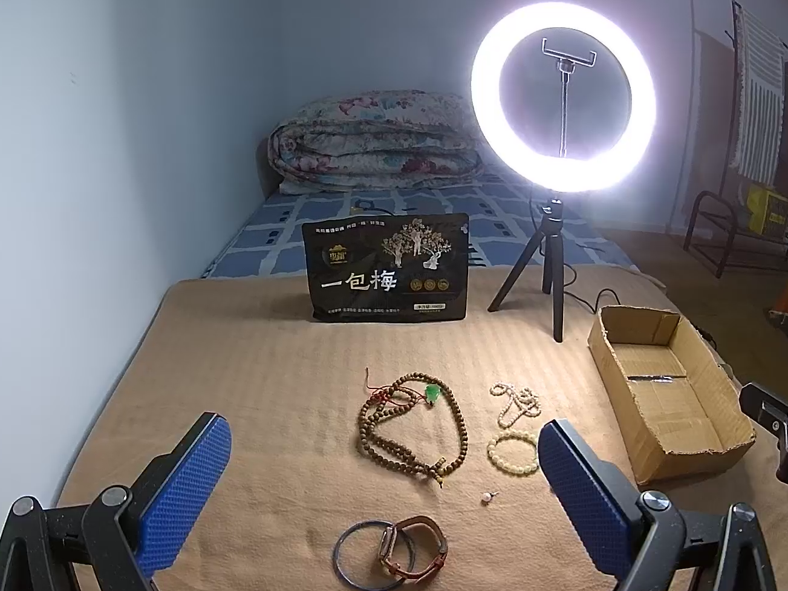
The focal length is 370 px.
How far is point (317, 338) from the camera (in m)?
0.53
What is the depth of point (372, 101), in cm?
106.2
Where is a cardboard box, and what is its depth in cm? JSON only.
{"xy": [683, 423], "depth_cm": 34.1}
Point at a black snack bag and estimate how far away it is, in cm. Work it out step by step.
Location: (377, 268)
Edges: (307, 269), (467, 267)
Span in the image = √((467 - 307)² + (269 - 267)²) = 160 px
Physical span ≈ 23.4 cm
Depth = focal length · physical span / span in the image = 370 · 23.4 / 160 = 54.1 cm
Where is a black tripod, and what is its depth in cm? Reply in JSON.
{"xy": [548, 232], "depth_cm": 49.1}
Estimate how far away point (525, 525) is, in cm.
28.7
